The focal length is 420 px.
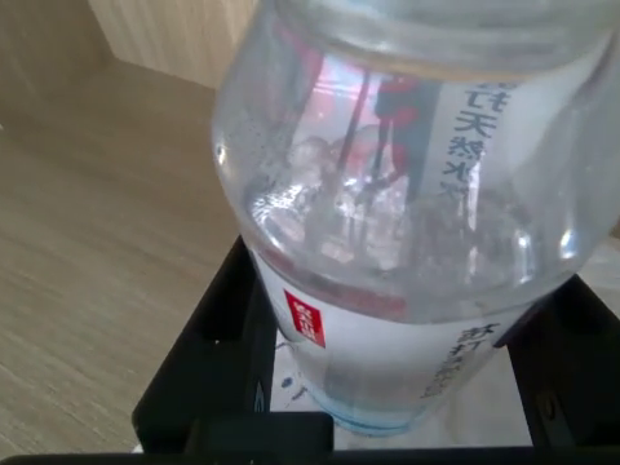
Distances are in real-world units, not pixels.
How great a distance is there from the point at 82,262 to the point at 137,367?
101 mm

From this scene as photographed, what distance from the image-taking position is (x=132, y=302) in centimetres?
29.8

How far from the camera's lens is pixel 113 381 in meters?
0.267

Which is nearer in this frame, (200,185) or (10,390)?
(10,390)

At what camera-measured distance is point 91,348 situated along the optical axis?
28.1cm

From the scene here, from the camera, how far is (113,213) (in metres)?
0.348

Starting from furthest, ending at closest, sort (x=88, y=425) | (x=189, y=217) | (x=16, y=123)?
(x=16, y=123)
(x=189, y=217)
(x=88, y=425)

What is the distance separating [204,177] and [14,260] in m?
0.151

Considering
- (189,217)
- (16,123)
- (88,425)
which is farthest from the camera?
(16,123)

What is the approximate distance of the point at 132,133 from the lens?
0.406 meters

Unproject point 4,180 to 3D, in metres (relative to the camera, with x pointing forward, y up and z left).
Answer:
(0.388, 0.046, 0.266)

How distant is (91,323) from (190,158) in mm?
157

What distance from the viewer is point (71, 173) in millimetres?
382

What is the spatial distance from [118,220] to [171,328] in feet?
0.367

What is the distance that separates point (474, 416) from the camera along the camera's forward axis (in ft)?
0.733

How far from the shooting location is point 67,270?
319mm

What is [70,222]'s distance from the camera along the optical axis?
34.7 cm

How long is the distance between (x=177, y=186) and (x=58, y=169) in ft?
0.385

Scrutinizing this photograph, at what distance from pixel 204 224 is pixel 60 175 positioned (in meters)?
0.152

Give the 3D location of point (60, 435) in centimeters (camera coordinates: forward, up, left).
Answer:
(25.1, -11.6, 14.2)

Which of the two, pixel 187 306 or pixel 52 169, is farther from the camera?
pixel 52 169

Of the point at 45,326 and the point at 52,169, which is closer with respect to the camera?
the point at 45,326

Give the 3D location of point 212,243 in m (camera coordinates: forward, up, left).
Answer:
(0.320, -0.008, 0.072)
